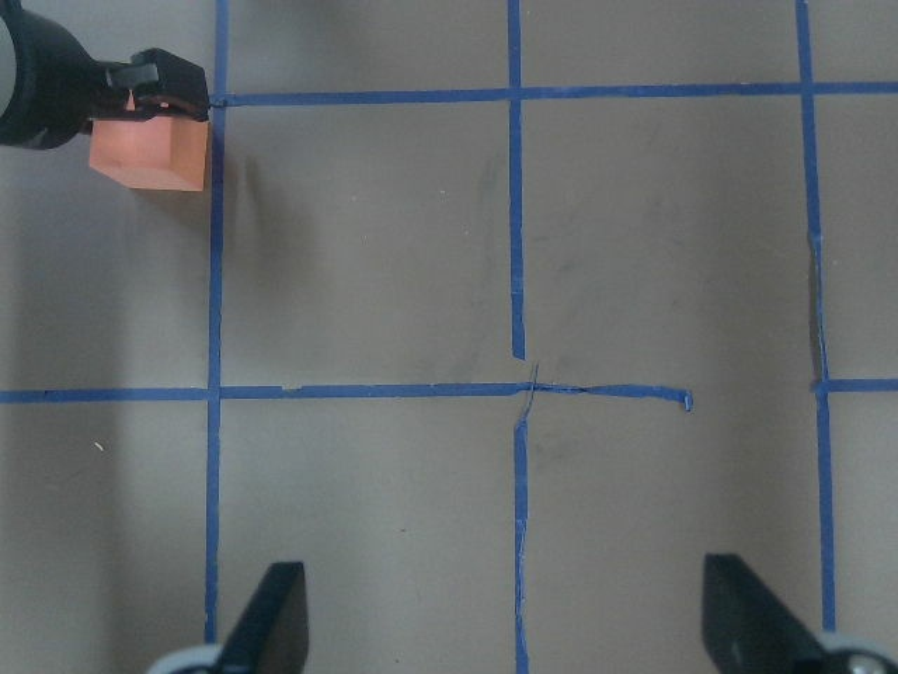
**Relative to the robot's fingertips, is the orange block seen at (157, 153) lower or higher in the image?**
higher

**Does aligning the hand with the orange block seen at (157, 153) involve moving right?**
no

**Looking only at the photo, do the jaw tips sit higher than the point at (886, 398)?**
no

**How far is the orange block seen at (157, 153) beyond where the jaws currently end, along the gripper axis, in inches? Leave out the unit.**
12.9

